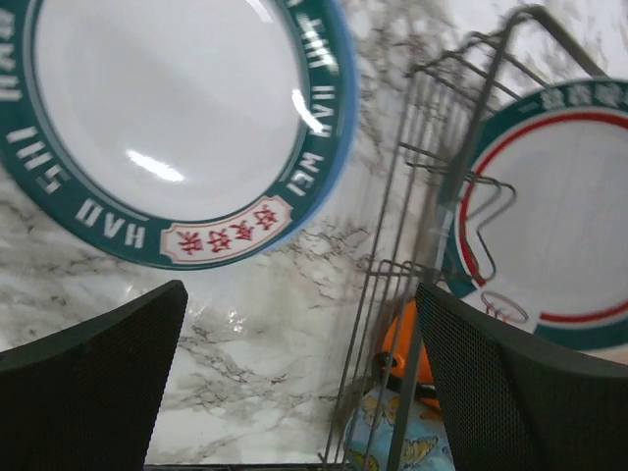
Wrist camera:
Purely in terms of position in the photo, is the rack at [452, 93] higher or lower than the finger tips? The rack at [452, 93] is higher in the photo.
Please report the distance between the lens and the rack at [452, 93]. About 0.367 m from the camera.
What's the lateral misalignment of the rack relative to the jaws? My estimate is 0.137 m to the right.
